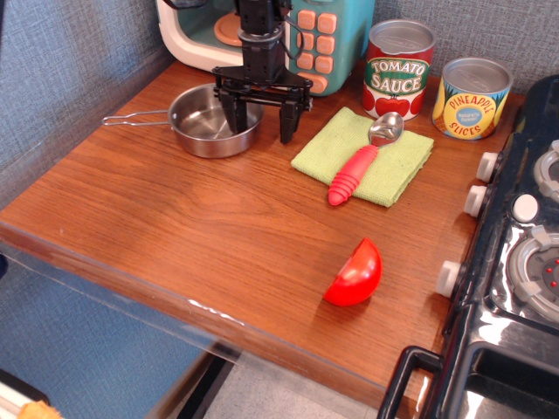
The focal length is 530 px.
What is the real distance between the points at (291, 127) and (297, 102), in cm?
2.7
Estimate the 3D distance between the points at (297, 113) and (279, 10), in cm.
10.1
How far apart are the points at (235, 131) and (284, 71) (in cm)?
8.0
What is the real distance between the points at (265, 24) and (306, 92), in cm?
7.6
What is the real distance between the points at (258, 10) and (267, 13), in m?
0.009
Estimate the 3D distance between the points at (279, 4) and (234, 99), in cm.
10.6
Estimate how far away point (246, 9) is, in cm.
46.3
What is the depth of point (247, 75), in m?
0.506
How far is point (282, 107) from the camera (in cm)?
51.3
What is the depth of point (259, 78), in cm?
50.4
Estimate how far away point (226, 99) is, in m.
0.527
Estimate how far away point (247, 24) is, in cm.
47.2
